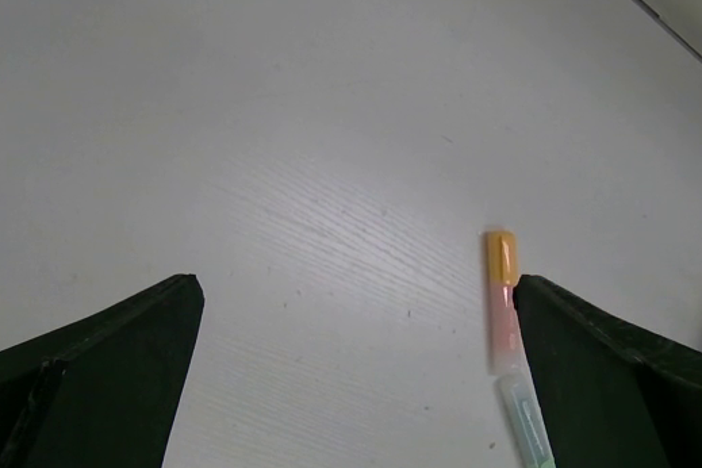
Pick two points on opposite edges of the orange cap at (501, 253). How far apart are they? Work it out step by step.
Real size ≈ 4.3 cm
Endpoints: (500, 232), (504, 285)
Size in pixels = √((504 - 500)² + (285 - 232)²) = 53 px
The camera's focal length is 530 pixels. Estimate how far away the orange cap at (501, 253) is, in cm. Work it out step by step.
Distance = focal length · real size / size in pixels = 530 · 4.3 / 53 = 43.0 cm
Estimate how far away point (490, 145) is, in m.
0.457
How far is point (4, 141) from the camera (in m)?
0.300
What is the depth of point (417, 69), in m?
0.433
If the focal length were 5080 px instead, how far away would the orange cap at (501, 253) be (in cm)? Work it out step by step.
Distance = focal length · real size / size in pixels = 5080 · 4.3 / 53 = 412.2 cm
